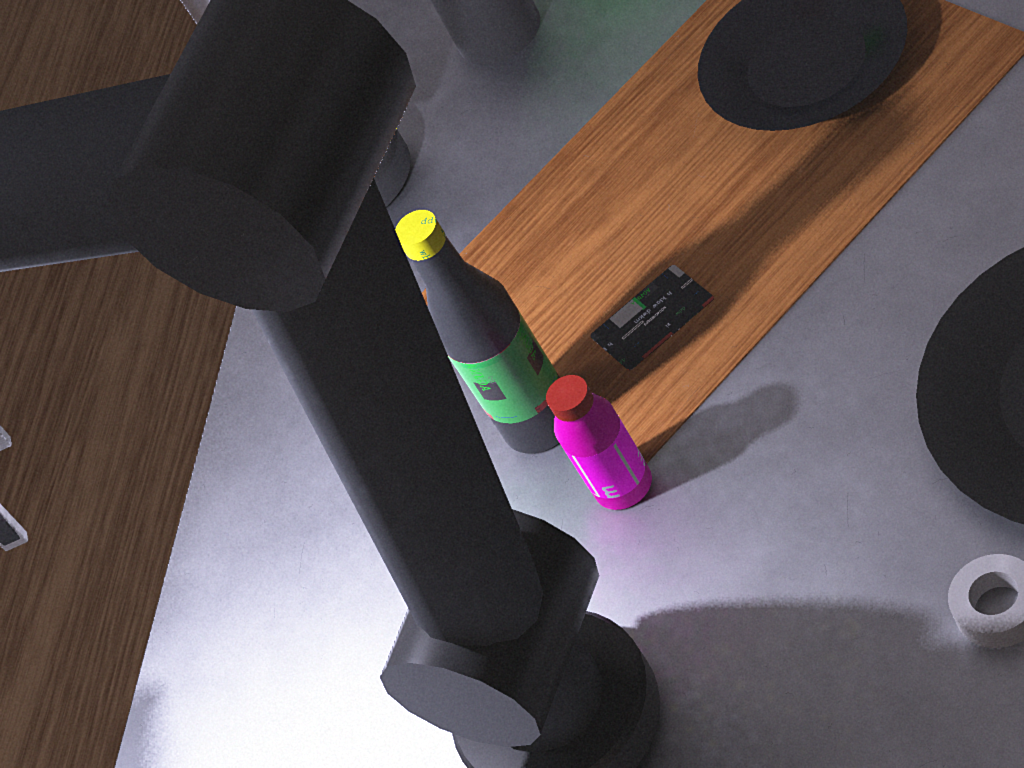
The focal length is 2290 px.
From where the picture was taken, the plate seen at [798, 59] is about 1.83 metres away.
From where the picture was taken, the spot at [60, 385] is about 3.01 metres away.
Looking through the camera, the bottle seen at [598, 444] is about 1.58 metres away.
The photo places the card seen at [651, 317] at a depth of 1.73 metres.
